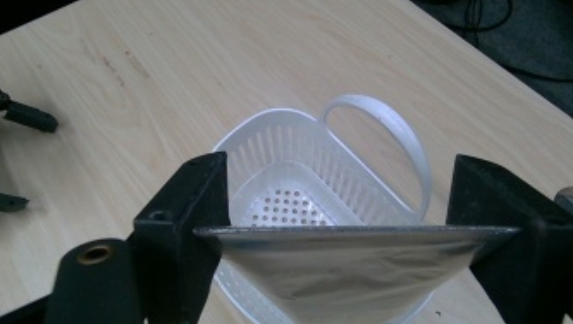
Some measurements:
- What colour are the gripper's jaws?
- The gripper's jaws are black.
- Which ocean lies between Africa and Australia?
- The Indian Ocean lies between Africa and Australia.
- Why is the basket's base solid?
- It isn't; the base has holes.
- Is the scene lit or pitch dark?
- Lit
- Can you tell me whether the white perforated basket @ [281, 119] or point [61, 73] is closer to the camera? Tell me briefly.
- The white perforated basket @ [281, 119] is the nearer one.
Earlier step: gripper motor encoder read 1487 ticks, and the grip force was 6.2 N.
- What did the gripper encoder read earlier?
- The gripper encoder read 1487 ticks.
